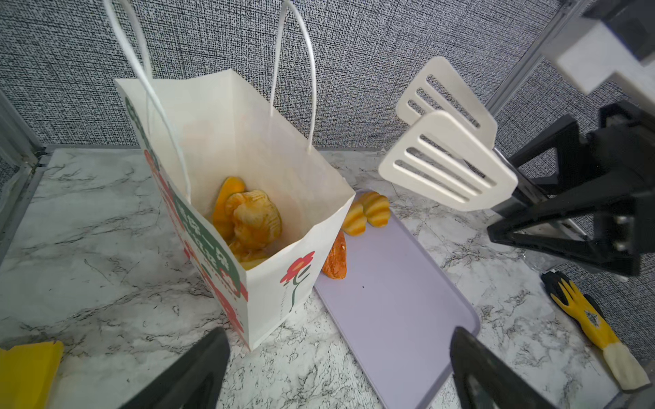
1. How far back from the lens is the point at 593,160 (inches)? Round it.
In this image, the depth of the point at 593,160 is roughly 7 inches.
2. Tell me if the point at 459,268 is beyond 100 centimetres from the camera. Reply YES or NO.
NO
